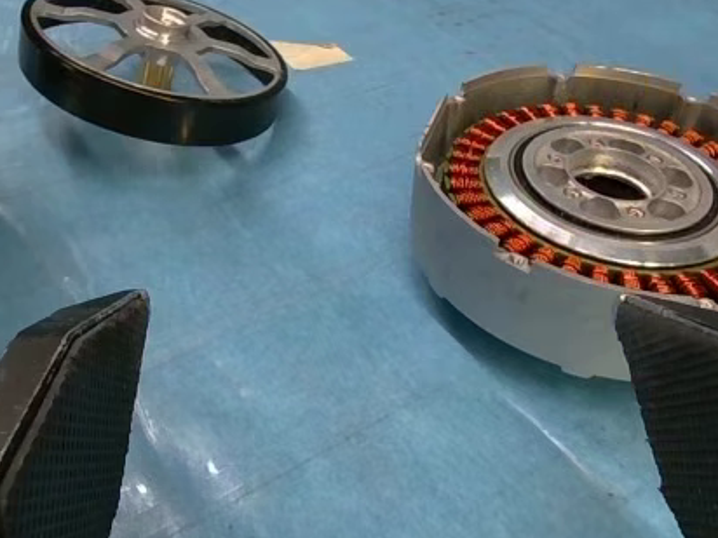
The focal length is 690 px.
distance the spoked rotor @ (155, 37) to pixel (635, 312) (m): 0.170
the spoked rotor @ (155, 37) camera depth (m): 0.211
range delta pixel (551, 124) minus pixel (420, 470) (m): 0.039
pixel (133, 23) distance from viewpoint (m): 0.215
